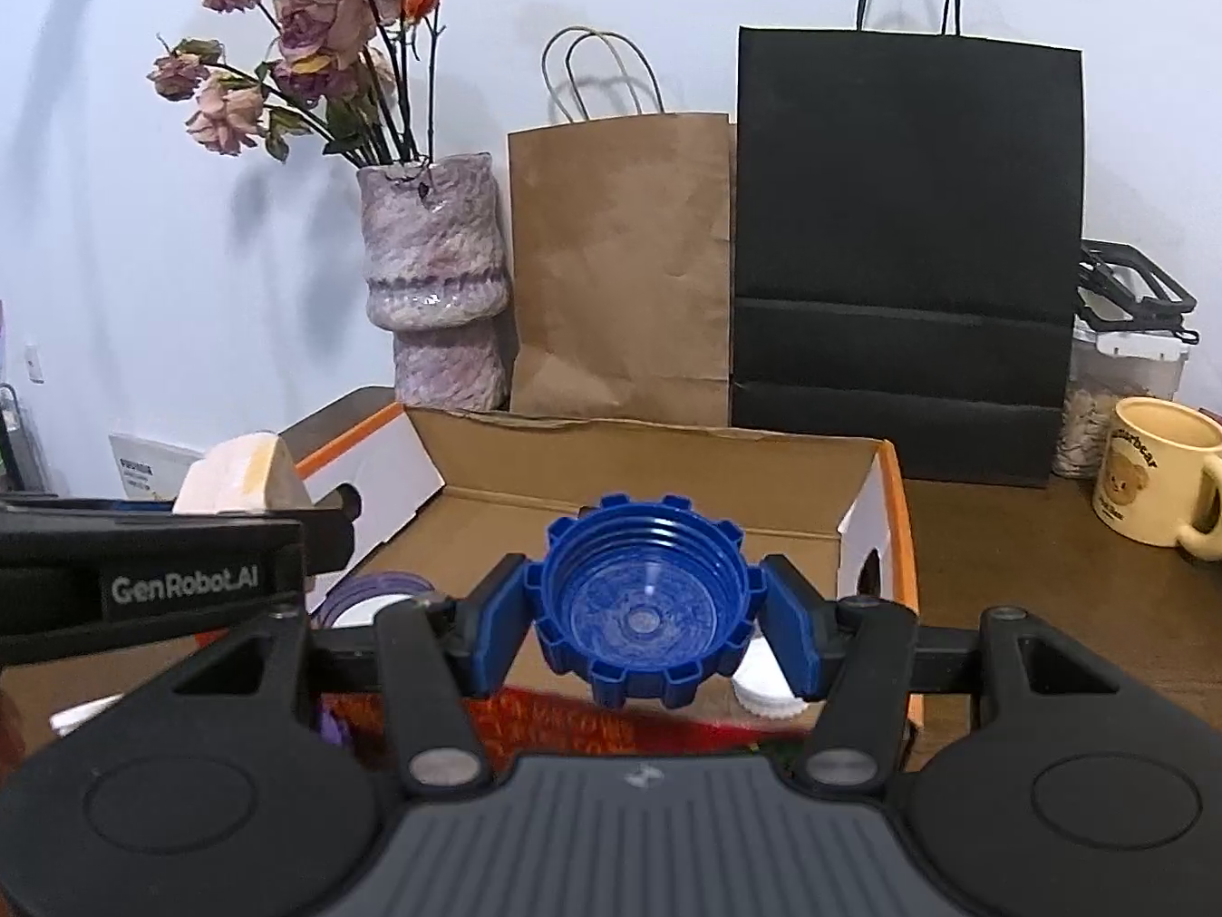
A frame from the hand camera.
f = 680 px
**Teleop here, how wide is the blue ridged bottle cap at 646,596 so I can set the jaws?**
About 4.6 centimetres

**The blue ridged bottle cap at 646,596 and the yellow bear mug at 1166,477: which of them is farther from the lens?**
The yellow bear mug

